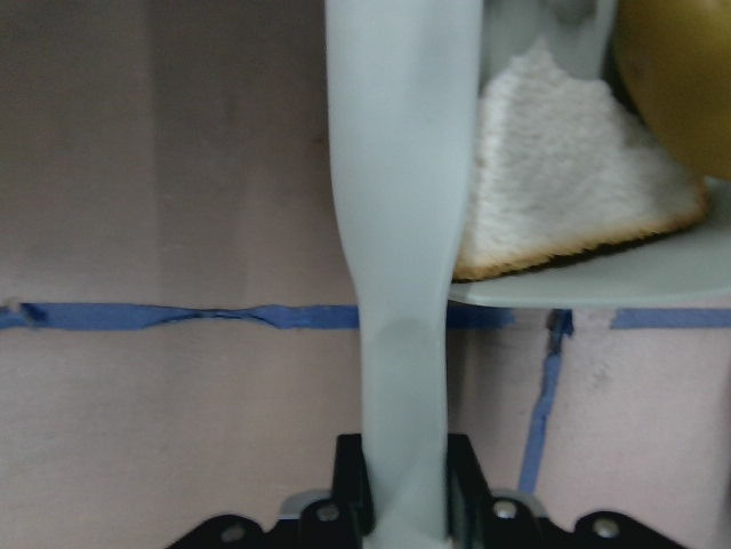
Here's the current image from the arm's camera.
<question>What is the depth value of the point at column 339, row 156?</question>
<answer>It's 13.9cm away.</answer>
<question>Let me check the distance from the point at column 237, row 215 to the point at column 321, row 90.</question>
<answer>Best guess: 5.2cm.</answer>
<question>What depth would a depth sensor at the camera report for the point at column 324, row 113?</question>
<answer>The point at column 324, row 113 sits about 18.3cm away.</answer>
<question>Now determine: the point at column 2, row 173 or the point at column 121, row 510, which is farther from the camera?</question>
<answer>The point at column 121, row 510, by depth.</answer>
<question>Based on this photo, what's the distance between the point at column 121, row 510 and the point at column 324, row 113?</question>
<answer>It's about 16.8cm.</answer>
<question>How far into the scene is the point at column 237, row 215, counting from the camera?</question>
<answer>About 18.7cm from the camera.</answer>
